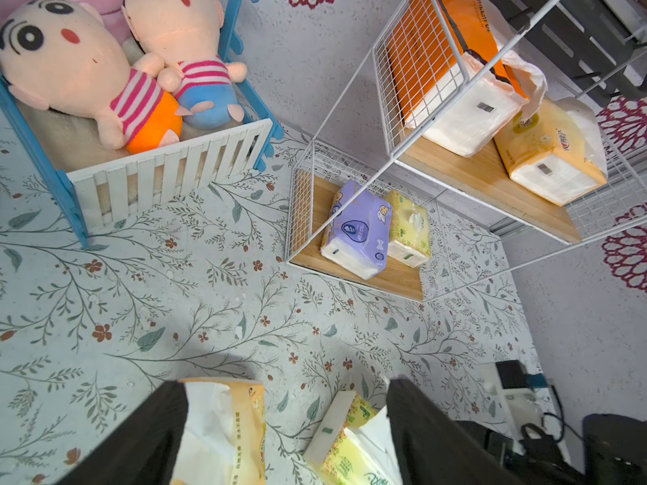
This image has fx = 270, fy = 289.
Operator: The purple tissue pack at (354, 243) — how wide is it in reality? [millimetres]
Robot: 104 millimetres
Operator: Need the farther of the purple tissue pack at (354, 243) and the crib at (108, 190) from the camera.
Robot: the purple tissue pack
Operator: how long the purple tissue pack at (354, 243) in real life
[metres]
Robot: 0.146 metres
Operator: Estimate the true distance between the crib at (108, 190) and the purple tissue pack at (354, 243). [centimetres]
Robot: 33.2 centimetres
